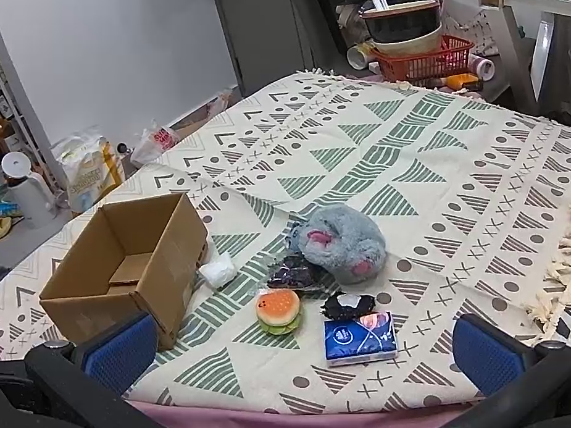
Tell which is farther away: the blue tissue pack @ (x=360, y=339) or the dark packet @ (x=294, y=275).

The dark packet.

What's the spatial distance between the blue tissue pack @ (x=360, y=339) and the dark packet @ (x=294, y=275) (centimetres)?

11.7cm.

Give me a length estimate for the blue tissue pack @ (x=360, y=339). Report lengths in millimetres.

72mm.

